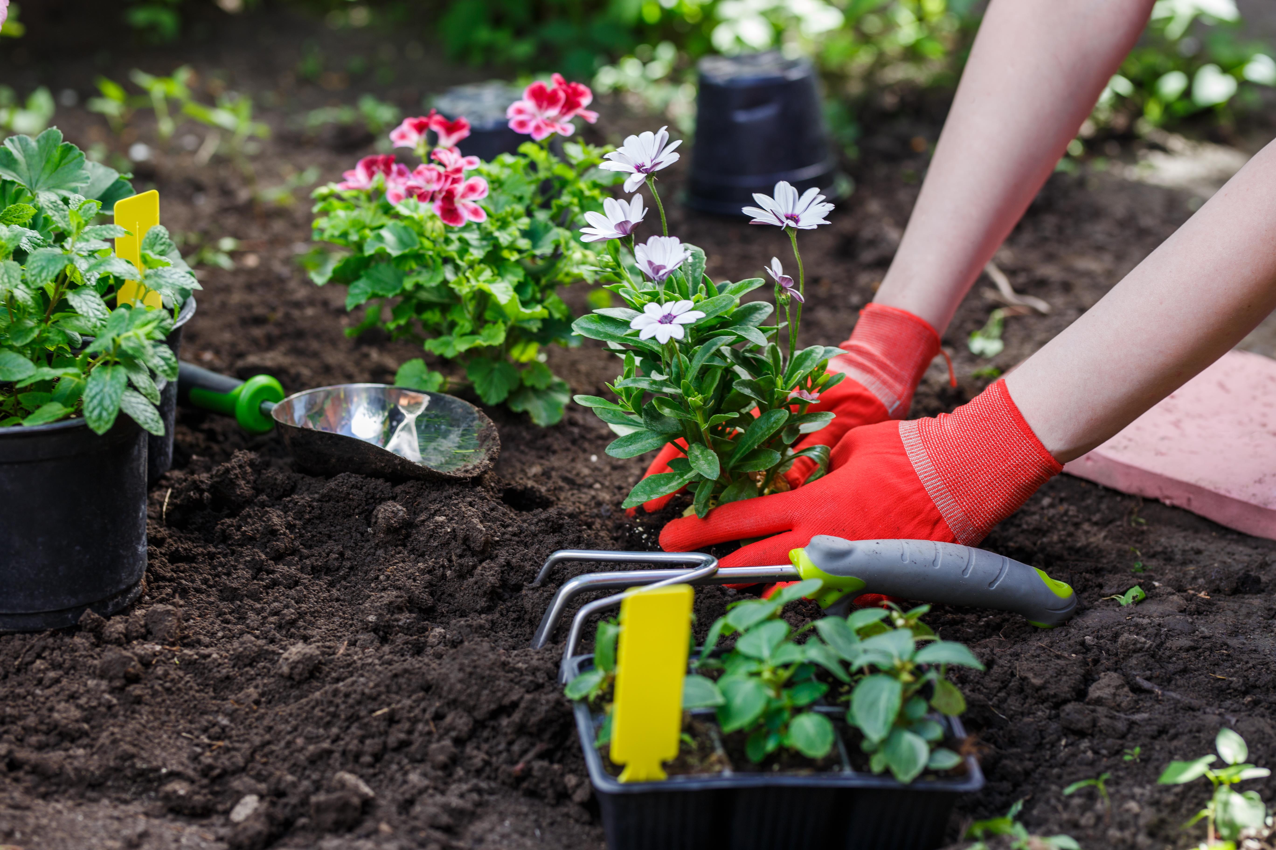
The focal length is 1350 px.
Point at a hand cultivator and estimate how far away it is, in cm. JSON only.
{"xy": [835, 576], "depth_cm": 57.7}
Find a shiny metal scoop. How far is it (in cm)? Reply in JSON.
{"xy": [387, 432], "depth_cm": 70.2}
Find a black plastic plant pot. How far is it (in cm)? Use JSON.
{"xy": [167, 404], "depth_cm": 67.9}
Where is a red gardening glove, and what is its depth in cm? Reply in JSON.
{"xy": [893, 488], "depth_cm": 63.8}
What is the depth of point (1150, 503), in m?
0.738
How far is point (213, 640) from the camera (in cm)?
60.3
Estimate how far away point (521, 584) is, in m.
0.632
